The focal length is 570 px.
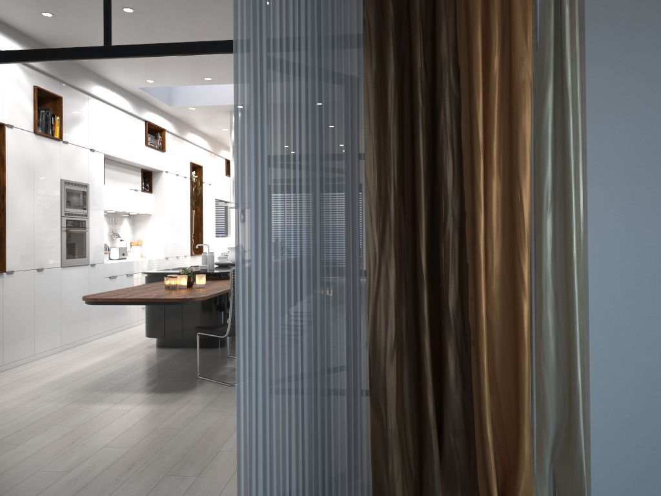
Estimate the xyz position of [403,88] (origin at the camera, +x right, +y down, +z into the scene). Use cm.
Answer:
(28, -55, 217)

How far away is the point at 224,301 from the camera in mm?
6508

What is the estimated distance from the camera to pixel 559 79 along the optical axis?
2.16 meters

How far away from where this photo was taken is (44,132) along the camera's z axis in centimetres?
623

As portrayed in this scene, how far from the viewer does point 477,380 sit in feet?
6.97

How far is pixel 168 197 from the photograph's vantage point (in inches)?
380

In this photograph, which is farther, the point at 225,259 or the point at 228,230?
the point at 228,230

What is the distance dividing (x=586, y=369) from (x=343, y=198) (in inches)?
45.7

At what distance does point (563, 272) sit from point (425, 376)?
64 centimetres

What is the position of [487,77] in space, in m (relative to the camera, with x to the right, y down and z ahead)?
(0.59, -0.59, 2.16)

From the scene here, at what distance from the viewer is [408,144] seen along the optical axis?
2.17 metres

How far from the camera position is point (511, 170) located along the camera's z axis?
7.01 feet

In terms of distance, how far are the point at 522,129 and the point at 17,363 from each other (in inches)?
218

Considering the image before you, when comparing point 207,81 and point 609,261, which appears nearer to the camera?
point 609,261

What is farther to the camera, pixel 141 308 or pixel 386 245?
pixel 141 308

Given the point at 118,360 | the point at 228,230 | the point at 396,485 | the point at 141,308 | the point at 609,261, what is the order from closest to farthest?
1. the point at 396,485
2. the point at 609,261
3. the point at 118,360
4. the point at 141,308
5. the point at 228,230

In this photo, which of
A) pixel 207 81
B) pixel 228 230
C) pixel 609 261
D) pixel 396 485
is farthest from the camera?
pixel 228 230

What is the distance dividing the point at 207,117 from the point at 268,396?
8238 mm

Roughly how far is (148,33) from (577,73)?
6.07 ft

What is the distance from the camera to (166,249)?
953 cm

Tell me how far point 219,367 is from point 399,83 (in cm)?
416

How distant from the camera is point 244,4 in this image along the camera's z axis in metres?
2.31

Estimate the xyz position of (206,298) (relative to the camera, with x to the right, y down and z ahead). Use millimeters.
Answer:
(-1014, 531, 4671)
